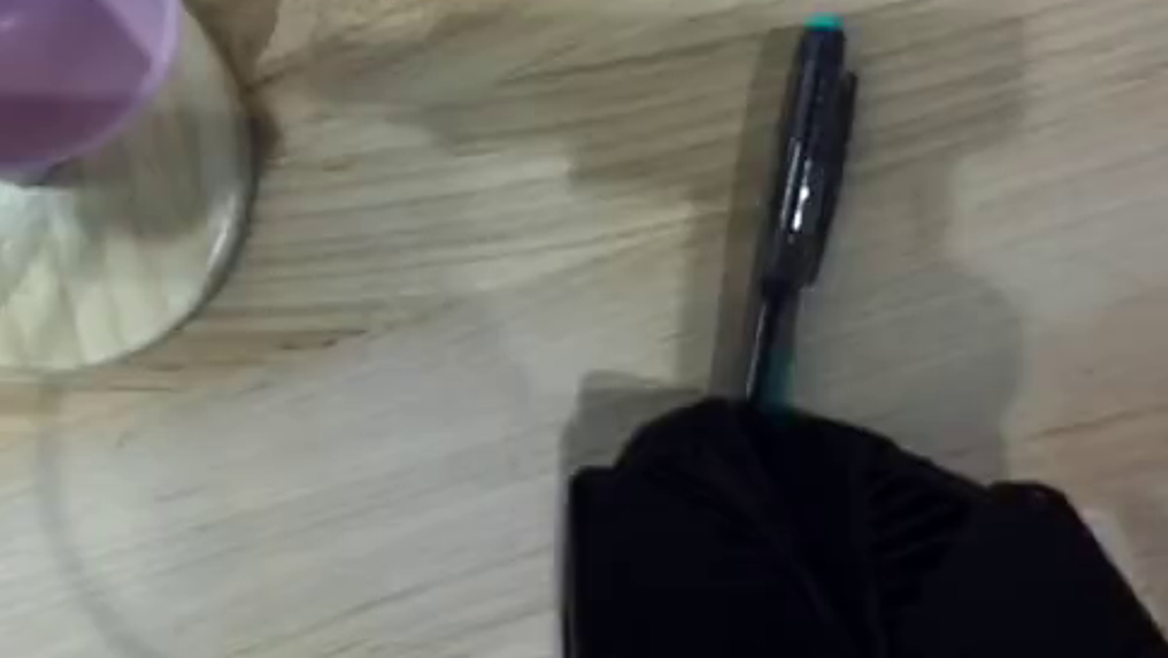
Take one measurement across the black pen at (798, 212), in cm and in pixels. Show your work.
Real span ≈ 1.5 cm
Opposite edges: (769, 207), (833, 218)
Apparent span = sqrt((833 - 769)^2 + (218 - 207)^2) = 65 px
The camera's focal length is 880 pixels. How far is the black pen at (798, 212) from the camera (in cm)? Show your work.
Distance = focal length * real span / apparent span = 880 * 1.5 / 65 = 20.3 cm
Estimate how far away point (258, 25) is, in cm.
20.4
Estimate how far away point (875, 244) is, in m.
0.206
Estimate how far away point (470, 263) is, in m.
0.209
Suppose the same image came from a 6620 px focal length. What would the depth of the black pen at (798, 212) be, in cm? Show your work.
Distance = focal length * real span / apparent span = 6620 * 1.5 / 65 = 152.8 cm
